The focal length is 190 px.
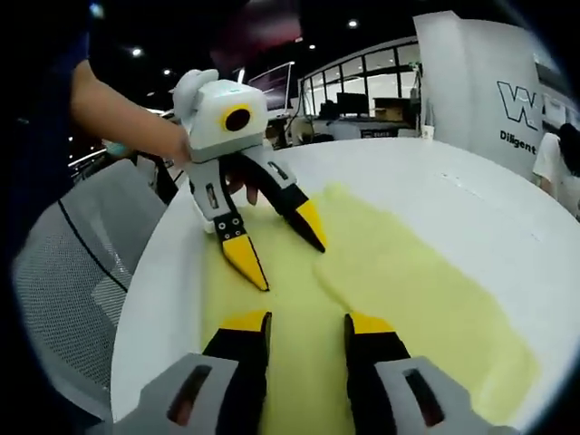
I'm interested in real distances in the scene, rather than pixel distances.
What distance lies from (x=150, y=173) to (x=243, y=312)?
28.31 inches

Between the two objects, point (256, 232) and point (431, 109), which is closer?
point (256, 232)

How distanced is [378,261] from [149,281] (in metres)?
0.257

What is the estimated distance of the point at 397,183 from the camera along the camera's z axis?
0.313 metres

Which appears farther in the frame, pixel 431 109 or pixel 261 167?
pixel 431 109

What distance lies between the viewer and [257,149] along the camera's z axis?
7.46 inches

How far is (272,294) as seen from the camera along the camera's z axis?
0.146 meters

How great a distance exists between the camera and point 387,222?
8.32 inches

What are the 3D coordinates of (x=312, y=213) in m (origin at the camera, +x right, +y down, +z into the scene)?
(0.011, -0.013, 0.182)

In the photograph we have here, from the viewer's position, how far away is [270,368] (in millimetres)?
96

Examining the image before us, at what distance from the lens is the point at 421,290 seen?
0.420ft

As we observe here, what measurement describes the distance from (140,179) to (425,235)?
521mm

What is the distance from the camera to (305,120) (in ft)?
10.858

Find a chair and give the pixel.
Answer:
(63, 281)

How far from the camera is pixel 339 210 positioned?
24.2 centimetres

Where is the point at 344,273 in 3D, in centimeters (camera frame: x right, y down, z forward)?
(3.8, 3.9, 15.7)

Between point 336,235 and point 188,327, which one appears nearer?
point 188,327

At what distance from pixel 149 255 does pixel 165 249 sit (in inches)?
1.29
